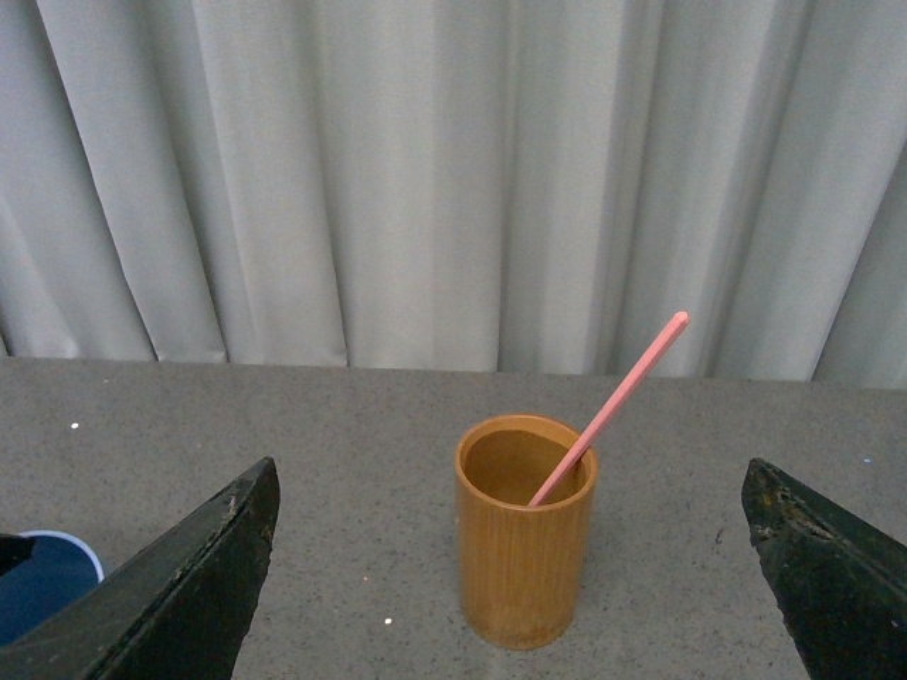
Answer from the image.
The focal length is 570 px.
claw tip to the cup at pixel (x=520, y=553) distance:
23.1 cm
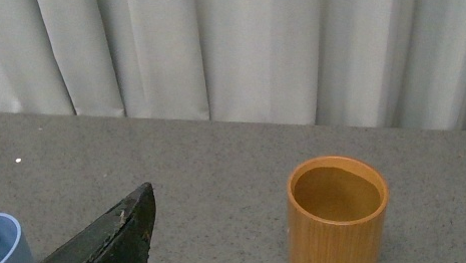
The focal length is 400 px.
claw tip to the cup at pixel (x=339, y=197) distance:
28.8 cm
